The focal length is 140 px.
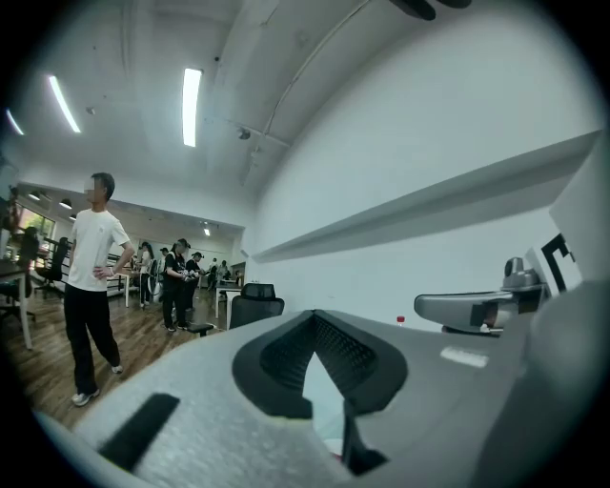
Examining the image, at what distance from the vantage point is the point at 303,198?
1.353 metres

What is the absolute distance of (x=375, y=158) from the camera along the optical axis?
70.2 centimetres

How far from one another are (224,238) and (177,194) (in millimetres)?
2640

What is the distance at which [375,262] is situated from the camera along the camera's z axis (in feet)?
2.621

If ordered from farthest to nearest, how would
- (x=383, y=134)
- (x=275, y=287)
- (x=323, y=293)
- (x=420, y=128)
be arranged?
(x=275, y=287)
(x=323, y=293)
(x=383, y=134)
(x=420, y=128)

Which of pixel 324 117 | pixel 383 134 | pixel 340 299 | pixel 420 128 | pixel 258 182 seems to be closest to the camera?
pixel 420 128

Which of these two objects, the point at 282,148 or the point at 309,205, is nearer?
the point at 309,205

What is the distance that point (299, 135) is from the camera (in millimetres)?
1837

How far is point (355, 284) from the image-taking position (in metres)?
0.887

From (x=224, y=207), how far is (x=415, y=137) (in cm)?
339.7

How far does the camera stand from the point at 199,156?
233.3 cm

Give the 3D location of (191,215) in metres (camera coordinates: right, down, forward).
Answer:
(-2.407, -0.553, 2.489)

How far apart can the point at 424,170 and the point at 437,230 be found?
0.907 ft

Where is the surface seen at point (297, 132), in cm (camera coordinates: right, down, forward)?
(-13.9, -164.3, 182.7)

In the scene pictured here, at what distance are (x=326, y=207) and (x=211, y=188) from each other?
3054mm

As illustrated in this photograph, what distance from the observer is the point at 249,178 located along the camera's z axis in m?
2.946

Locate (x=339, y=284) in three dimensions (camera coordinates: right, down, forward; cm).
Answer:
(23.5, 30.4, 100.2)

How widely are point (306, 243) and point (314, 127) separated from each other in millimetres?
1415

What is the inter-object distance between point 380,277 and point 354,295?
0.227 metres

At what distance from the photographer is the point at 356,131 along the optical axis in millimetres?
851

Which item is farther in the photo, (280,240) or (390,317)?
(280,240)

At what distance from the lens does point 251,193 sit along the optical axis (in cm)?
333.2

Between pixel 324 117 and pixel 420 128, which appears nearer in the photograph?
pixel 420 128
